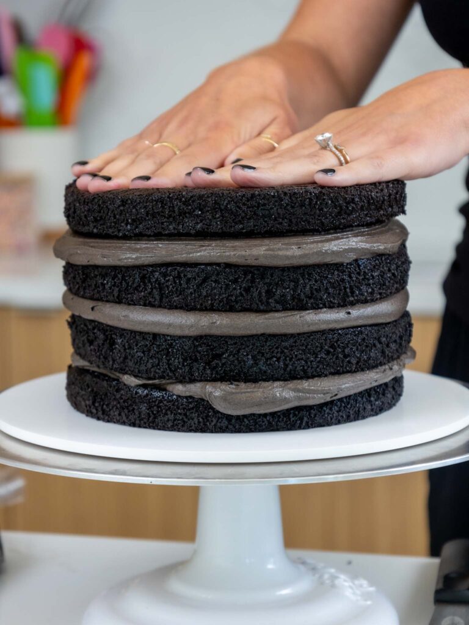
Query: How long is the chocolate frosting layer at column 234, row 249 from one end to the other? Use a full sentence.
Result: The physical length of the chocolate frosting layer at column 234, row 249 comes to roughly 6.7 in.
Query: dist the chocolate frosting layer at column 234, row 249 to the layered chocolate cake at column 237, row 306? Use a full sentence.
Result: The Euclidean distance from the chocolate frosting layer at column 234, row 249 to the layered chocolate cake at column 237, row 306 measures 1.1 in.
Query: how long is the thing, the cake top layer at column 230, row 210
Use a full sentence.
Result: The true length of the cake top layer at column 230, row 210, not its pixel size, is 6.4 in.
Query: What would the layered chocolate cake at column 237, row 306 measure tip to tip? Use a full sentence.
Result: The real-world length of the layered chocolate cake at column 237, row 306 comes to approximately 6.5 in.
